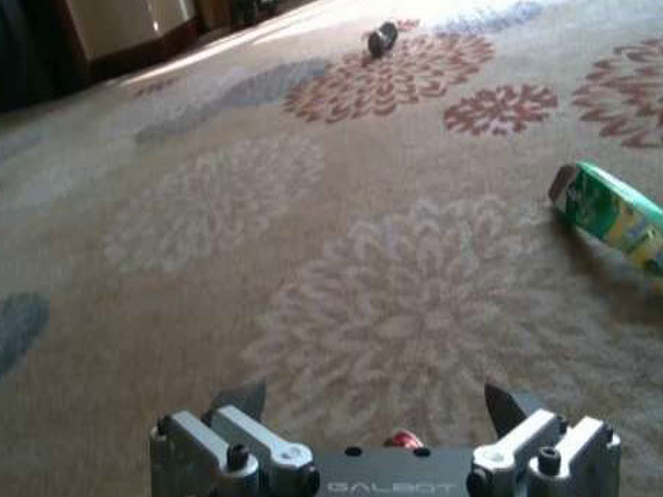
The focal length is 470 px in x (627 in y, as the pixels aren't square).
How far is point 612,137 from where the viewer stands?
666mm

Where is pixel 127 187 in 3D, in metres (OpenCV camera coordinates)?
(-0.466, -0.105, 1.087)

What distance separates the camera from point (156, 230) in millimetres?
853

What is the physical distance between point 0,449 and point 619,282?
663mm

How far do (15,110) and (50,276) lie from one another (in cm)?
208.9

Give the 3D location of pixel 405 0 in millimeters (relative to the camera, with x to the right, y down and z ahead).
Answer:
(326, -822, 2030)

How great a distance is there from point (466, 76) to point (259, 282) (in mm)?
662

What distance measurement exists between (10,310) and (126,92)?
145.3 centimetres

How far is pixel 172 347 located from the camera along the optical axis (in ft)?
1.875

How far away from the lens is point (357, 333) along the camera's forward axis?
501mm

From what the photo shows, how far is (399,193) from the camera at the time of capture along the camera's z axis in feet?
2.341

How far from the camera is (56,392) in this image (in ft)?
1.868

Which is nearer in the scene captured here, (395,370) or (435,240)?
(395,370)

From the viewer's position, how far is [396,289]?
53.9cm

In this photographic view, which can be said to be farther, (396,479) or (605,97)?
(605,97)

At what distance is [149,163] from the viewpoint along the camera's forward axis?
1186mm

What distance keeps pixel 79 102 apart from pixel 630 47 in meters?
2.197

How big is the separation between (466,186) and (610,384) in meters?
0.343

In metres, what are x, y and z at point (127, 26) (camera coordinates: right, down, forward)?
(-1.061, -0.871, 2.461)

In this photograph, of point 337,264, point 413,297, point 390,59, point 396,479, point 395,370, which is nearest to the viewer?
point 396,479

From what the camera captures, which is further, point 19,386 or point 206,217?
point 206,217

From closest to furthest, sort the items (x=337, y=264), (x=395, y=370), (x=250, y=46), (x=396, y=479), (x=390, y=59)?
(x=396, y=479)
(x=395, y=370)
(x=337, y=264)
(x=390, y=59)
(x=250, y=46)

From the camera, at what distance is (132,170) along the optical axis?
118.5cm
